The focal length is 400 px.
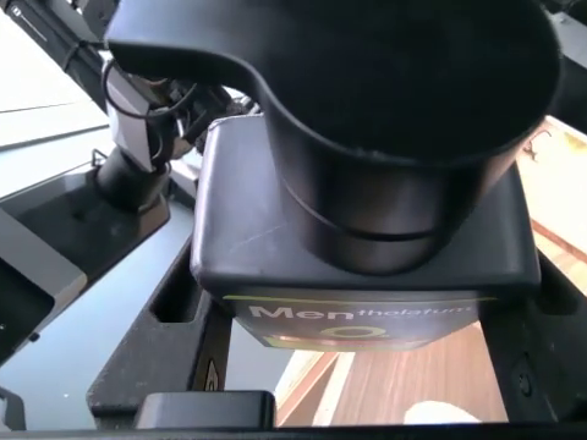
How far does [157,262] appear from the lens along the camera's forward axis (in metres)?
1.712

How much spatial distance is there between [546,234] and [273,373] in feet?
3.589

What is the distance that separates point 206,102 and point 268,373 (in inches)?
47.34

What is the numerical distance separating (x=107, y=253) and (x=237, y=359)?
1003 mm

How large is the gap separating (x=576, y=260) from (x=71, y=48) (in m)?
0.893

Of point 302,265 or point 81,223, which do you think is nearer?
point 302,265

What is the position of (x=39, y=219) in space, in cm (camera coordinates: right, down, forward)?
(-33.2, -0.1, 54.0)

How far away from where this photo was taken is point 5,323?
45.8 centimetres

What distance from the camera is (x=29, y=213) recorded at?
537 millimetres

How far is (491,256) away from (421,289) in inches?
0.59

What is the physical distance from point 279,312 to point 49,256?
52.3 cm

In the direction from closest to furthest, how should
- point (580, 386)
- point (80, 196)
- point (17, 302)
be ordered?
1. point (580, 386)
2. point (17, 302)
3. point (80, 196)

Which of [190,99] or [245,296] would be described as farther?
[190,99]

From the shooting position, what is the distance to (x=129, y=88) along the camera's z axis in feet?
1.728

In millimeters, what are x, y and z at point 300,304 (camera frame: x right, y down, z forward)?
(2, 18, 83)

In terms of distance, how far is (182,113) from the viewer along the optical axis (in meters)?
0.537

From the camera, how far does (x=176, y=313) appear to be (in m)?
0.090

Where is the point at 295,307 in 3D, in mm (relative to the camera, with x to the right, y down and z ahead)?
(1, 19, 86)

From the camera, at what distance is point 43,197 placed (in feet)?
1.839

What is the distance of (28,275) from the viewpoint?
486 mm

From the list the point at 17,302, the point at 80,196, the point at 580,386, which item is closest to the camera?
the point at 580,386

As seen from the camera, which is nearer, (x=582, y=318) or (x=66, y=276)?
(x=582, y=318)

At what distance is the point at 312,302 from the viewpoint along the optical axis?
81mm
